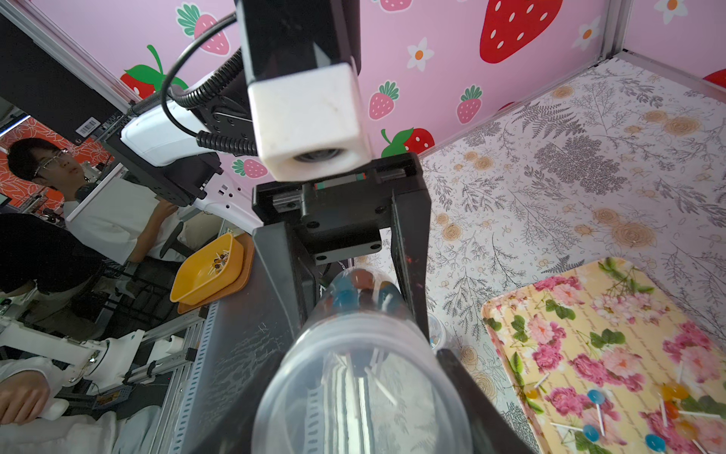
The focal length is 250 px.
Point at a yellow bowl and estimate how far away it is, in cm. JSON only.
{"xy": [190, 279], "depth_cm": 87.5}
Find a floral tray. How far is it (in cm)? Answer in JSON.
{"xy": [593, 327], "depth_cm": 34.8}
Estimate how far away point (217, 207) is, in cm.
39.6
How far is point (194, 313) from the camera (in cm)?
78.9
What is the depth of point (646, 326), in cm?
32.5
